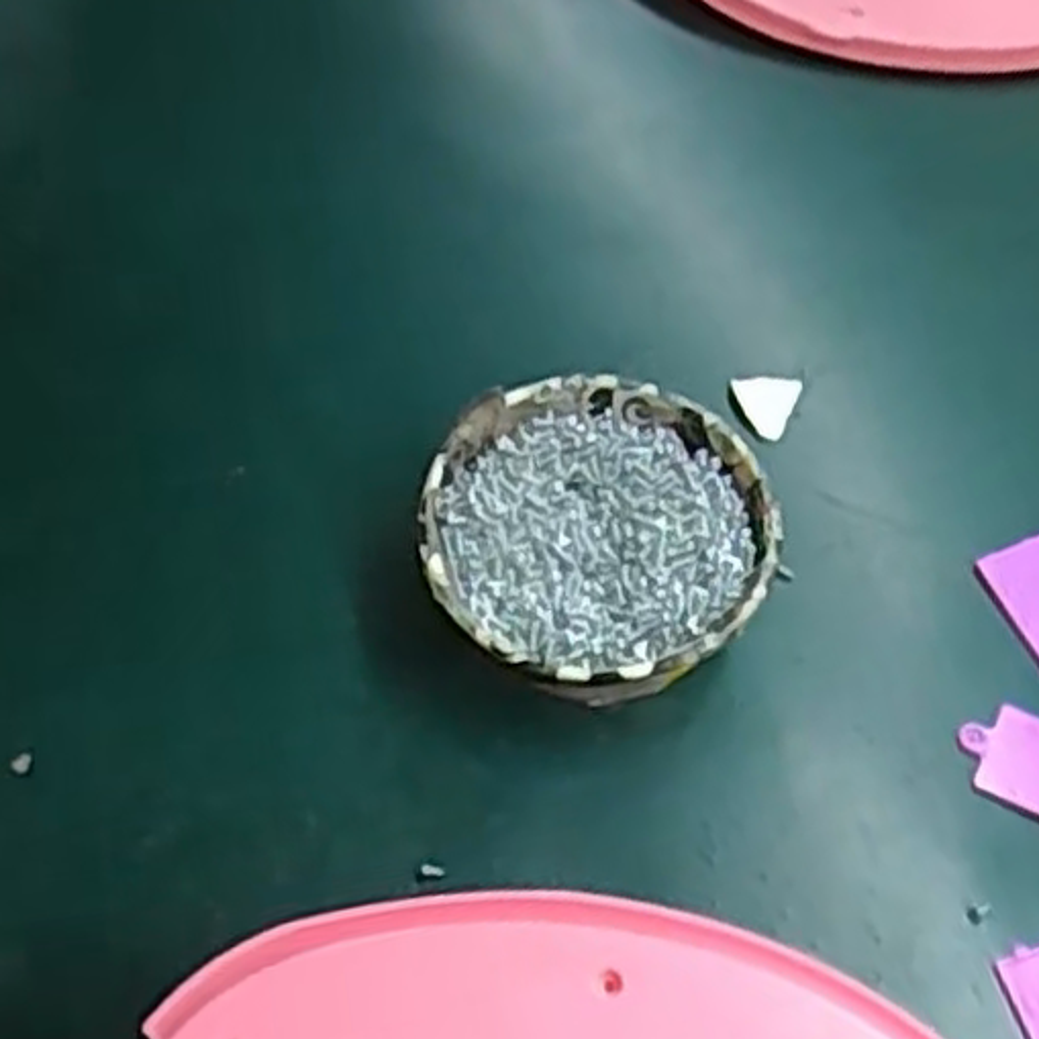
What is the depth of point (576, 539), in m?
0.437
